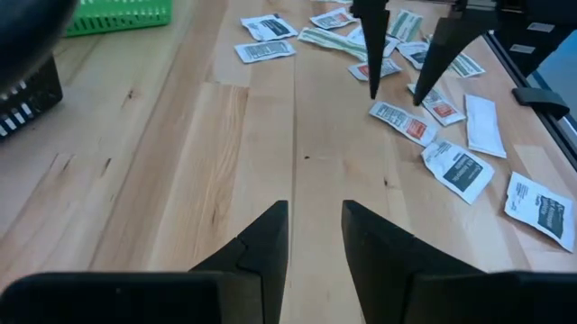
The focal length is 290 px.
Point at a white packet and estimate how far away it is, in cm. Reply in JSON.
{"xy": [463, 172], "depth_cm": 25.5}
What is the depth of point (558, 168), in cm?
27.7
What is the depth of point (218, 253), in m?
0.07
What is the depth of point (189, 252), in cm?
18.5
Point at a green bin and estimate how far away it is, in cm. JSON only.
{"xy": [103, 16], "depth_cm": 28.9}
